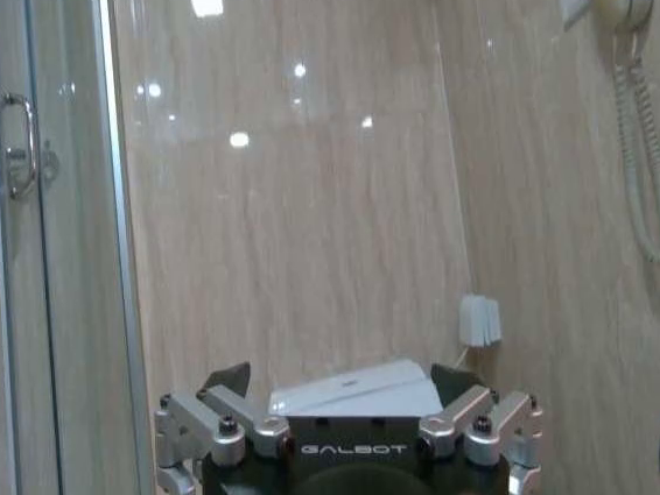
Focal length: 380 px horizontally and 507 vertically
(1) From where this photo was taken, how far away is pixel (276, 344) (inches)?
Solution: 46 inches, roughly.
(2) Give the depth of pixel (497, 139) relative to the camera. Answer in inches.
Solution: I'd estimate 42 inches.
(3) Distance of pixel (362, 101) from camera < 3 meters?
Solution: Yes
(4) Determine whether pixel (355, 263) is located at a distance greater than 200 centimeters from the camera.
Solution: No
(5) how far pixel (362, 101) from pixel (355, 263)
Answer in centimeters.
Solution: Approximately 42 centimeters.
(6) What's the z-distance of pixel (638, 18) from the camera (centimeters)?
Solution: The camera is 63 centimeters from pixel (638, 18).
